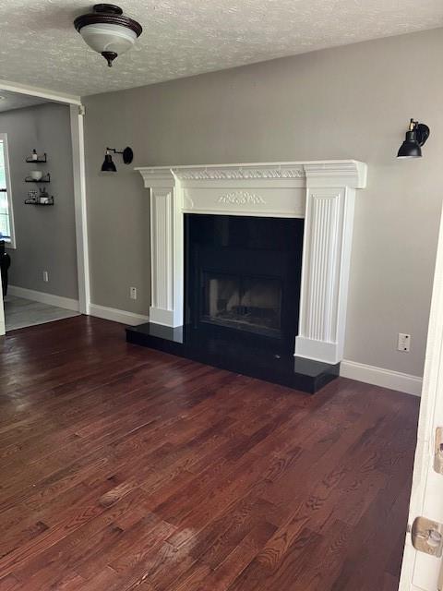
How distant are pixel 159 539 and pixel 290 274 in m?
2.28

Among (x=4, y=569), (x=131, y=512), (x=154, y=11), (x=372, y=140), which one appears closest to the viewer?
(x=4, y=569)

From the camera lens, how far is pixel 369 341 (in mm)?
3340

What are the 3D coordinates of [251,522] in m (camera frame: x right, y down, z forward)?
(0.13, 0.96, 1.90)

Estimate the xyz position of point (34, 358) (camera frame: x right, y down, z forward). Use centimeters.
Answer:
(-159, 54, 383)

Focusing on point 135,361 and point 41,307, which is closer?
point 135,361

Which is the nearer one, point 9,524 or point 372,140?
point 9,524

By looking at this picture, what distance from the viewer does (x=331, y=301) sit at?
3.33 meters

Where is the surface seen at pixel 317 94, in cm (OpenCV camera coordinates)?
(70, -146, 328)

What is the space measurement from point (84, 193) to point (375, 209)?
3233 millimetres

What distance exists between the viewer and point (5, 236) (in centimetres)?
633

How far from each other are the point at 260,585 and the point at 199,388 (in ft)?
5.62

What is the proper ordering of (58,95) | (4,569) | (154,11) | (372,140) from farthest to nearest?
1. (58,95)
2. (372,140)
3. (154,11)
4. (4,569)

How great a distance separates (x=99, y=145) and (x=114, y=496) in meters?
3.77

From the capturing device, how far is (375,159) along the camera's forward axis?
311cm

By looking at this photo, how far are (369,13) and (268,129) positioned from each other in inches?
44.6

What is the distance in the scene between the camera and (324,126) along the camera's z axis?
3.28 m

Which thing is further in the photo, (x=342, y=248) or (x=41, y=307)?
(x=41, y=307)

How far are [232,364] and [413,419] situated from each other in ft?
4.43

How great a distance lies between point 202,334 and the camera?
4074 mm

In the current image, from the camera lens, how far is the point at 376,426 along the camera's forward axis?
8.99ft

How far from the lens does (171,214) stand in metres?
4.10

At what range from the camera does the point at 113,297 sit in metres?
5.00
